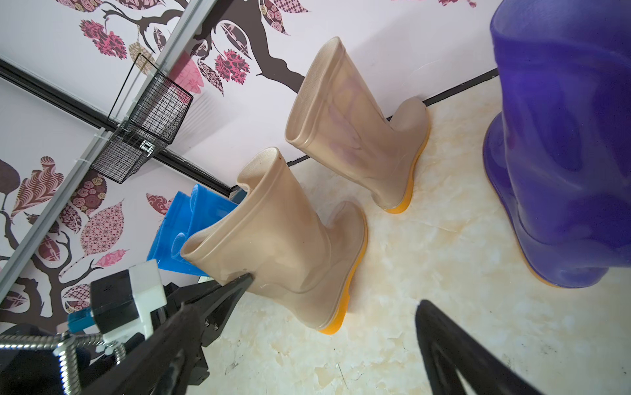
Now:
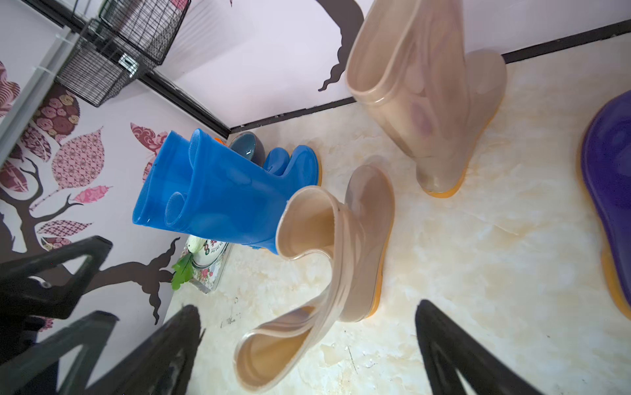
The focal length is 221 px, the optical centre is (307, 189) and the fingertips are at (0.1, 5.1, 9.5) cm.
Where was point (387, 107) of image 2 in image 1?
[312, 147]
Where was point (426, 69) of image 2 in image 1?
[341, 119]
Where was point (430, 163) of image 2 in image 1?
[370, 184]
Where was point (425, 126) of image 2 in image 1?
[348, 156]
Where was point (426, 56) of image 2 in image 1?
[338, 112]
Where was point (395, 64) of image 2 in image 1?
[309, 118]
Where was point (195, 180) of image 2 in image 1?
[193, 221]
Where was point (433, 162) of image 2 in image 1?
[372, 183]
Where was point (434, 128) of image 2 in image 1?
[362, 158]
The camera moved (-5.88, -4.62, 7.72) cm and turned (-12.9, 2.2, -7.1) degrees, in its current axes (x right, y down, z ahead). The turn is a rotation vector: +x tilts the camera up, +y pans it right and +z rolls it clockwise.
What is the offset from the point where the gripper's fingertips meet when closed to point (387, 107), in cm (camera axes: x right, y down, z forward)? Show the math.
In image 1: (312, 147)
Lens distortion: small
With the camera's turn undone = (312, 147) rotated by (12.9, -2.2, 7.1) degrees = (312, 93)
Shift in x = 312 - 387 = -75 px
Pixels from centre = 312 - 307 = 5 px
Depth = (focal length · move right - pixels from centre · move ahead) / shift = (221 · (-5.88) - 5 · 7.72) / (-75) = (-1299.48 - 38.6) / (-75) = -1338.08 / (-75) = 17.8 cm
Right of the camera ≈ 6.5 cm
Down from the camera ≈ -6.2 cm
Offset = (right, down, depth) - fingertips = (6.5, -6.2, 17.8) - (0.1, 5.1, 9.5) = (6.4, -11.3, 8.3) cm
Between the fingers? no
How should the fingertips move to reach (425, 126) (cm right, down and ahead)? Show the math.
In image 1: (348, 156)
Lens distortion: small
With the camera's turn undone = (348, 156) rotated by (12.9, -2.2, 7.1) degrees = (349, 108)
Shift in x = 349 - 425 = -76 px
Pixels from centre = 349 - 307 = 42 px
Depth = (focal length · move right - pixels from centre · move ahead) / shift = (221 · (-5.88) - 42 · 7.72) / (-76) = (-1299.48 - 324.24) / (-76) = -1623.72 / (-76) = 21.4 cm
Right of the camera ≈ 11.5 cm
Down from the camera ≈ -5.7 cm
Offset = (right, down, depth) - fingertips = (11.5, -5.7, 21.4) - (0.1, 5.1, 9.5) = (11.4, -10.8, 11.9) cm
Between the fingers? no
